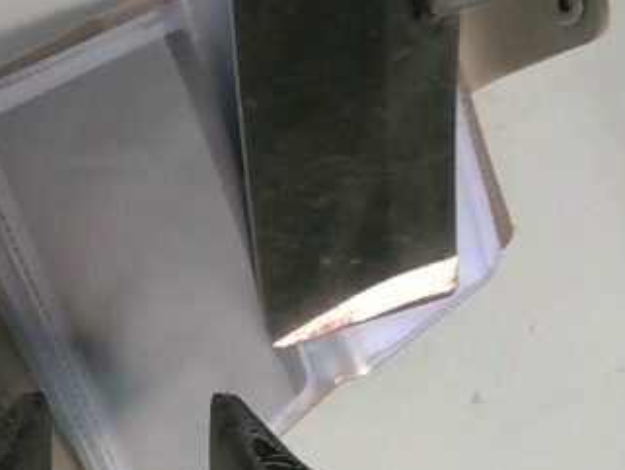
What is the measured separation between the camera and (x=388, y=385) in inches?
9.17

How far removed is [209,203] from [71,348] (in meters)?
0.04

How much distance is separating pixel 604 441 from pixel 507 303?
83mm

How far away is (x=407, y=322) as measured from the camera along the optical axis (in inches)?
8.73

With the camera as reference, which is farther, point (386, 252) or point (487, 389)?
point (487, 389)

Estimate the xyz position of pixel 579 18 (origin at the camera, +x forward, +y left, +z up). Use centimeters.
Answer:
(23.0, -6.4, 5.3)

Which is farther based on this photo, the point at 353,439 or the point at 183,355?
the point at 353,439

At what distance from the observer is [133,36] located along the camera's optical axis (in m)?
0.16

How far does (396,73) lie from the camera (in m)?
0.19

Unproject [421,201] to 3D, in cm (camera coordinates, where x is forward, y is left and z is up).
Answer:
(19.9, -2.3, 0.7)

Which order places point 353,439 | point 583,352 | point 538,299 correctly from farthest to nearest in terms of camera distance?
point 583,352 → point 538,299 → point 353,439

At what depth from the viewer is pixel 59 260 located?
14.7 cm

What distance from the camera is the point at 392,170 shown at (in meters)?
0.19

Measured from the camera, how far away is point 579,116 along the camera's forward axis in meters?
0.31

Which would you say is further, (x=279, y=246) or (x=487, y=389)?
(x=487, y=389)

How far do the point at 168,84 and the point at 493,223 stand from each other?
0.11 meters

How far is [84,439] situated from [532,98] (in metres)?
0.19

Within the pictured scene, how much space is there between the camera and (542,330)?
0.29m

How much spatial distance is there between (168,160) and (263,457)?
7.7 cm

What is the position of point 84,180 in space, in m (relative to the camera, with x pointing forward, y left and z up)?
(0.151, 0.042, 0.010)

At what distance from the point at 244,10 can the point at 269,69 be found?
0.01 metres

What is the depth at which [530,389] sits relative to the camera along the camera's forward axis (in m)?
0.29

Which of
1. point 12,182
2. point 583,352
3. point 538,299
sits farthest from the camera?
point 583,352
